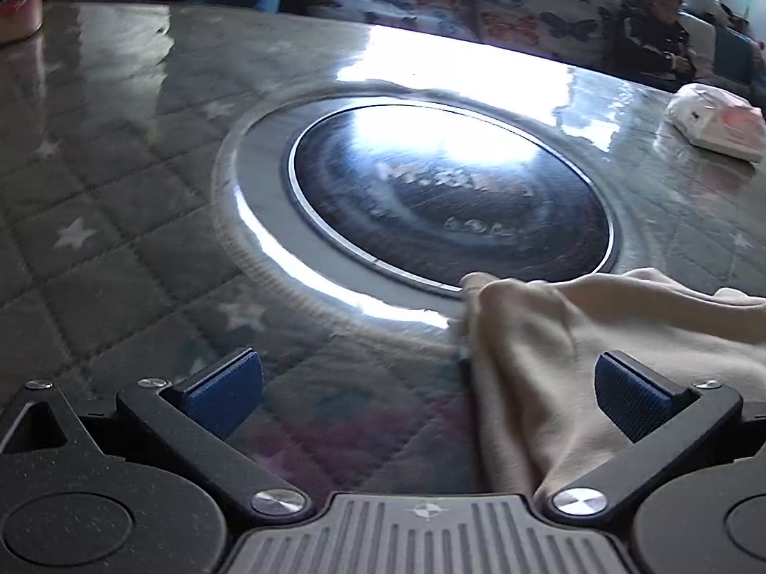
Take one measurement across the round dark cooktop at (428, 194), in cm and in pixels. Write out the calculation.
Real size ~ 22.9 cm
Edges: (287, 161), (613, 237)
Size in the image = sqrt((613 - 287)**2 + (237 - 161)**2) = 335 px
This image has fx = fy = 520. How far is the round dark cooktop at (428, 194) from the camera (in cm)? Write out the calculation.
Distance = focal length * real size / size in the image = 520 * 22.9 / 335 = 35.5 cm
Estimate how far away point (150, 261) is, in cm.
22.7
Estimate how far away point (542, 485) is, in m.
0.162
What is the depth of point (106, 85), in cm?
35.6
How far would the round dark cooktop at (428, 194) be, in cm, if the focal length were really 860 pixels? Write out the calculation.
Distance = focal length * real size / size in the image = 860 * 22.9 / 335 = 58.8 cm
